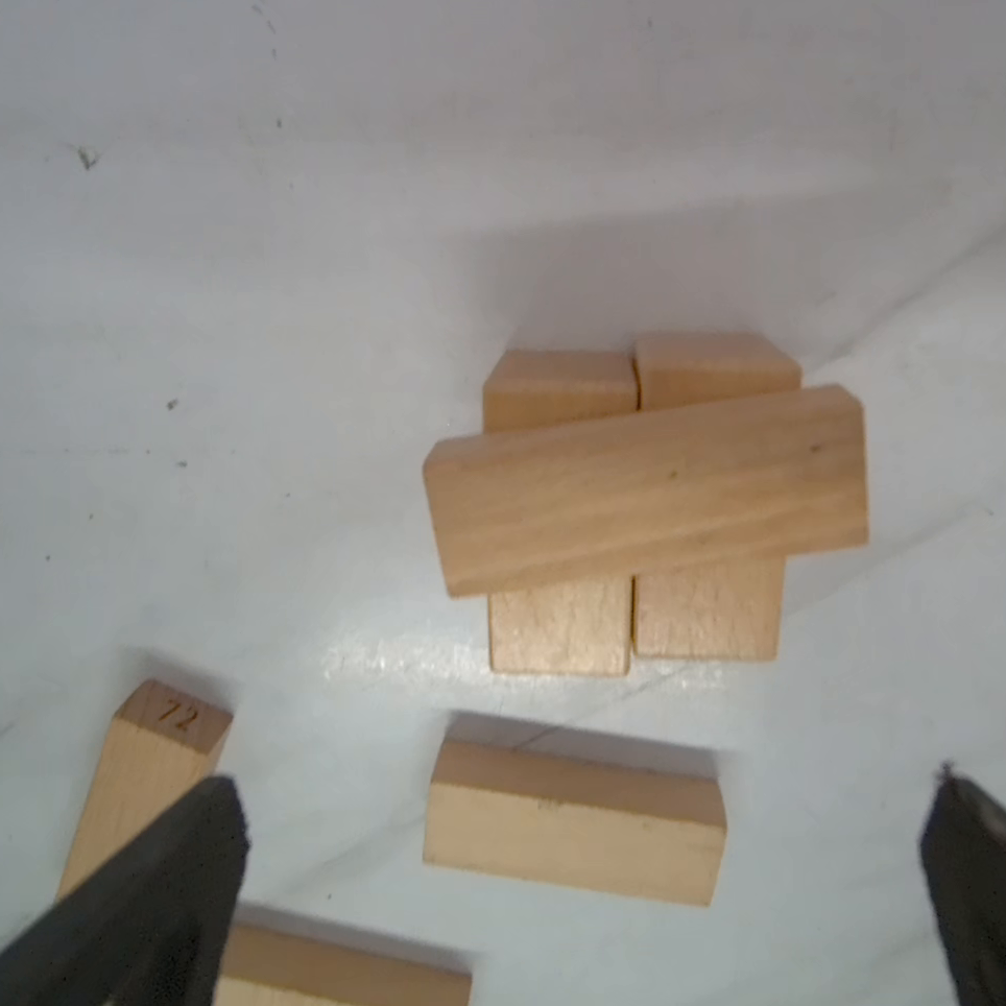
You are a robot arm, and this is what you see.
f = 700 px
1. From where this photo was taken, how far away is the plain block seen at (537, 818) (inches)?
6.9 in
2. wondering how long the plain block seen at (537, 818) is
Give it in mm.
75 mm
